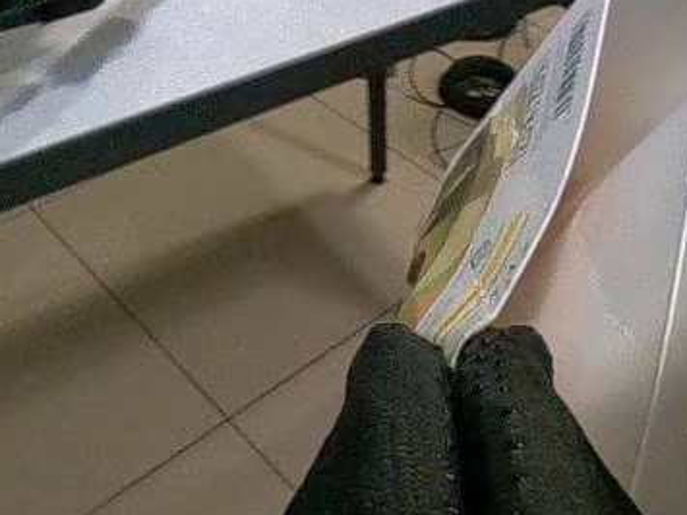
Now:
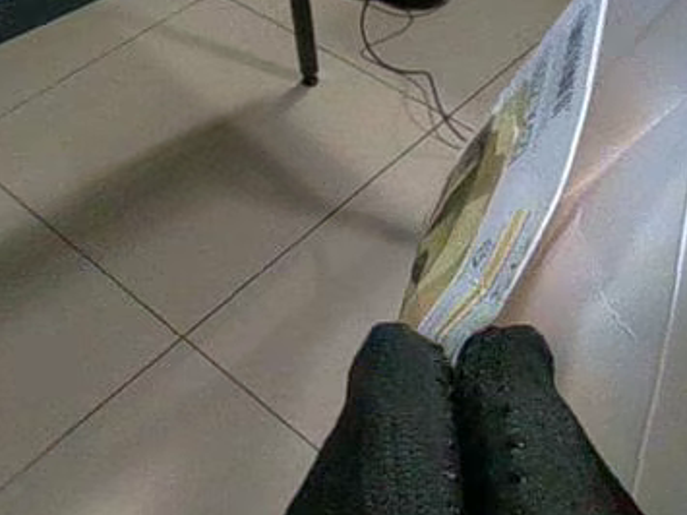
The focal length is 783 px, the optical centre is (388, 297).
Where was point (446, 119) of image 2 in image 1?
hidden
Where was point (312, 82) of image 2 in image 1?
[380, 180]
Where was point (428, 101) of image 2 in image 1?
hidden
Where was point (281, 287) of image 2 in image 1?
[330, 379]
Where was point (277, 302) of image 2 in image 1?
[324, 394]
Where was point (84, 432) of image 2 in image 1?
[118, 504]
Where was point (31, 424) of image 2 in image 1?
[68, 490]
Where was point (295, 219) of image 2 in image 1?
[350, 313]
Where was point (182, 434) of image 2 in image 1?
out of view
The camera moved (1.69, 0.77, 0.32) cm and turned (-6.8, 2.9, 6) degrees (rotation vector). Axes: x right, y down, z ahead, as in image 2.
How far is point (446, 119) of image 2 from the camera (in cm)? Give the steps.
In image 1: hidden, so can't triangulate
Estimated depth ≈ 116.6 cm
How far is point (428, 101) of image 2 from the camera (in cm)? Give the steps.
In image 1: hidden, so can't triangulate
Estimated depth ≈ 119.2 cm
